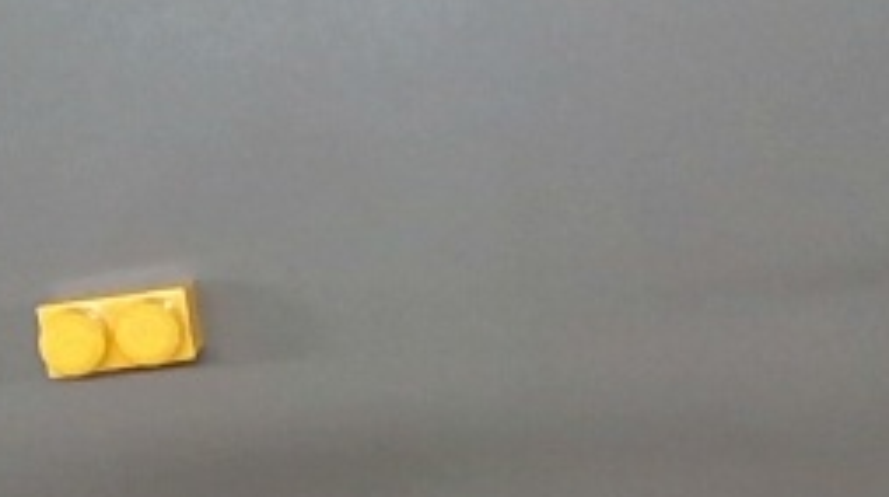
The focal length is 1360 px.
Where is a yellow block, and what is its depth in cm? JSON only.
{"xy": [145, 327], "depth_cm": 56.1}
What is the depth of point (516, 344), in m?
0.62
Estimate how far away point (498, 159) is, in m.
0.60
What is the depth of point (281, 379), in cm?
61.4
